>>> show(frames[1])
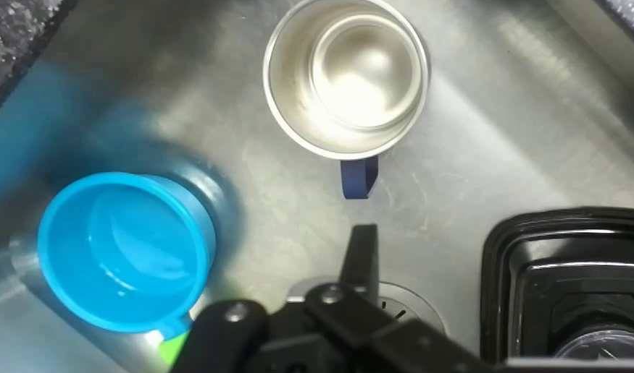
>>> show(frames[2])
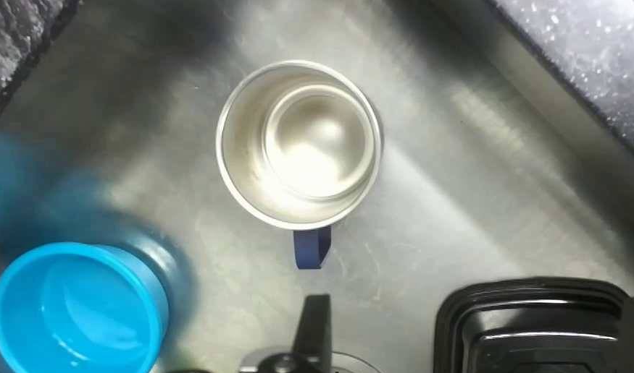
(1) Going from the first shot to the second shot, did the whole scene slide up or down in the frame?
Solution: Down
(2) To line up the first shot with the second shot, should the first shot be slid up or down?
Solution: Down
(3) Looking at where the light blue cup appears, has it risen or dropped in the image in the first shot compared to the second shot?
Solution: Risen
